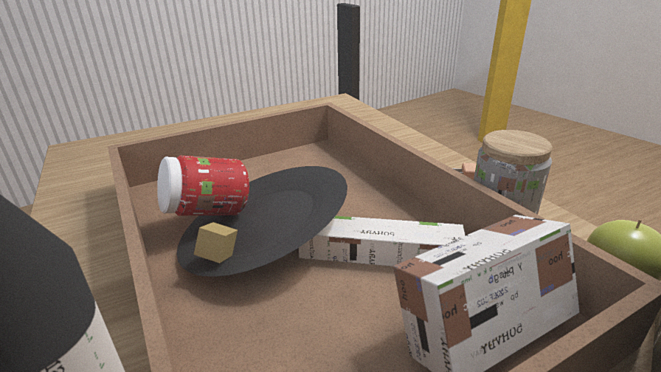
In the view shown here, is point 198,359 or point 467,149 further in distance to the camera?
point 467,149

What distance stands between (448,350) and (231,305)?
0.23m

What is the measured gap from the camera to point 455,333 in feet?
1.06

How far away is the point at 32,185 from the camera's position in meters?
2.29

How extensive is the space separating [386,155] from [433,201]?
11.7 centimetres

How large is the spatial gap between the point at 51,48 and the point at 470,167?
229.7cm

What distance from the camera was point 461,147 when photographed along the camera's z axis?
9.296 feet

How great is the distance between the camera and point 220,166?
1.740 feet

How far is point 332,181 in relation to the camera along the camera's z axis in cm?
54.6

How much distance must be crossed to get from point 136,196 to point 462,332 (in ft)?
1.74

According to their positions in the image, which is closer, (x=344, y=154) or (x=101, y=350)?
(x=101, y=350)

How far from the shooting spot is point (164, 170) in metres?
0.51

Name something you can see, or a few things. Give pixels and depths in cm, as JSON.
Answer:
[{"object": "plate", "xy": [271, 220], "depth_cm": 52.9}, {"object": "jar", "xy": [202, 186], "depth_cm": 50.7}, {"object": "box", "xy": [487, 294], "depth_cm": 33.5}]

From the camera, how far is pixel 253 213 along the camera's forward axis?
0.56m

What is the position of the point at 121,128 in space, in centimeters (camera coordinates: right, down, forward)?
(-124.5, -34.0, 243.8)

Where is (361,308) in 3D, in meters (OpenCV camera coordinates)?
(0.032, 0.129, 0.432)

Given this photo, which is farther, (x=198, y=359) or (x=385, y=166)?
(x=385, y=166)

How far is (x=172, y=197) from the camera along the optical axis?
49.3 cm
